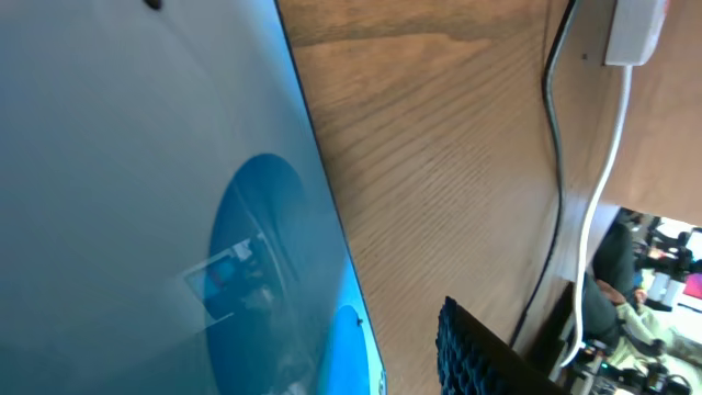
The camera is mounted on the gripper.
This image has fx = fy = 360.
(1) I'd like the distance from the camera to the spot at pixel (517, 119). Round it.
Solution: 19 centimeters
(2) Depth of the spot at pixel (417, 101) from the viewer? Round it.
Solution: 12 centimeters
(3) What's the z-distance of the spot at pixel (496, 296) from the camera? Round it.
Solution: 26 centimeters
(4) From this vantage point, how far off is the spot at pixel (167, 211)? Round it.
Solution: 7 centimeters
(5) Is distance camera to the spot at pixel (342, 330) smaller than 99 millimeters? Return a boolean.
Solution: false
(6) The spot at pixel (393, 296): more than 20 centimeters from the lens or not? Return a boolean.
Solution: false
